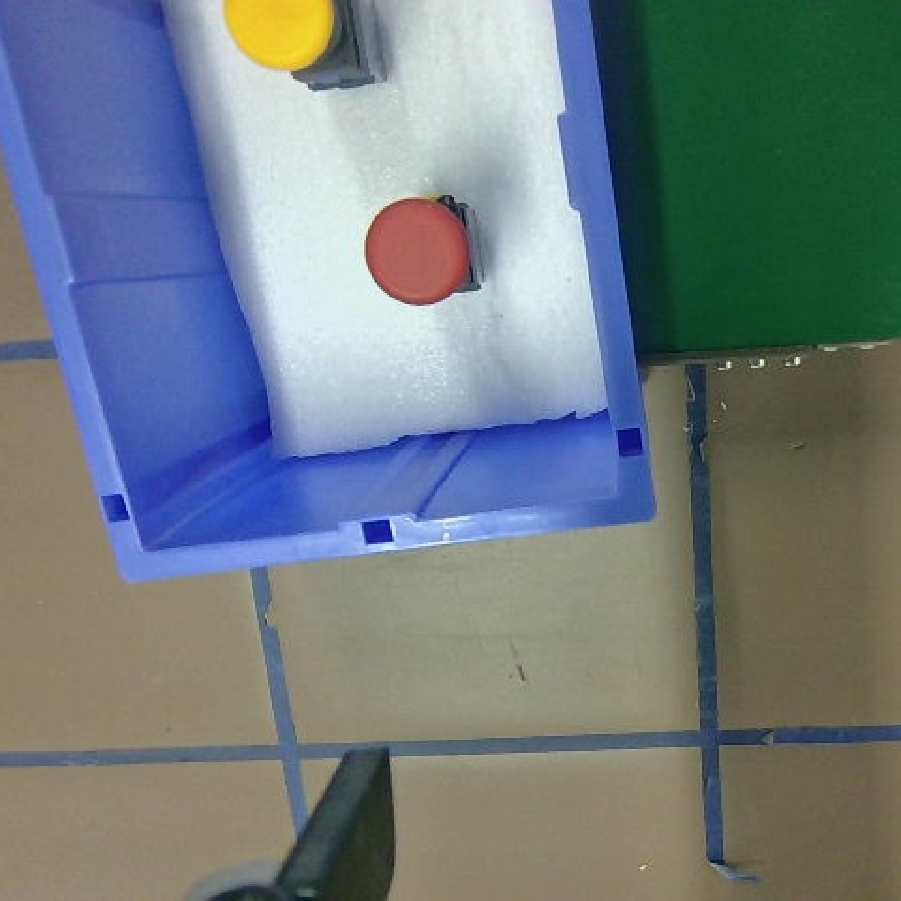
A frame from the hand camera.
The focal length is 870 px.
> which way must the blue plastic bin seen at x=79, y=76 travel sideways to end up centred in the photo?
Right
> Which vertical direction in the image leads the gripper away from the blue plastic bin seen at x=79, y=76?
Down
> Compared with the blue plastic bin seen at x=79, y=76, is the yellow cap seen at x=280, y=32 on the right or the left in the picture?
Right
